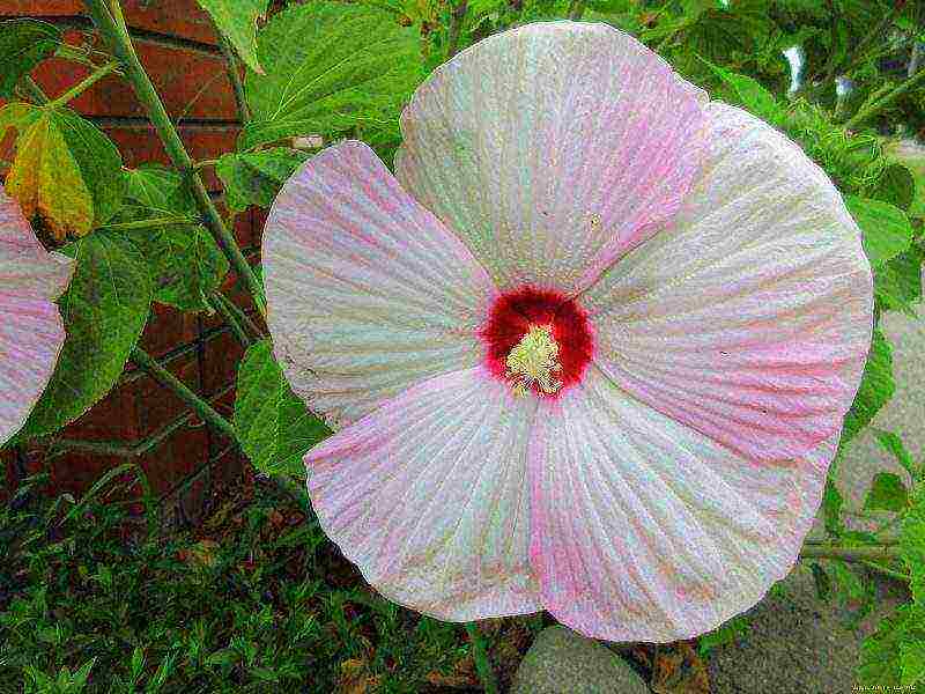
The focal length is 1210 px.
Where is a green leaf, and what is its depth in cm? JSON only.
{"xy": [95, 329], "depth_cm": 48.7}
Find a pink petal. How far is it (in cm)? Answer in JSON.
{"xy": [744, 301], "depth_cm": 38.5}
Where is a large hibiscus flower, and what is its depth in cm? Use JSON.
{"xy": [569, 341], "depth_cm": 42.5}
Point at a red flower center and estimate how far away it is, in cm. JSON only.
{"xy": [534, 316], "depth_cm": 43.0}
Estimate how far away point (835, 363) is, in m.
0.38
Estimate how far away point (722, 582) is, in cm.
39.3
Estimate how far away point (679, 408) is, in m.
0.40
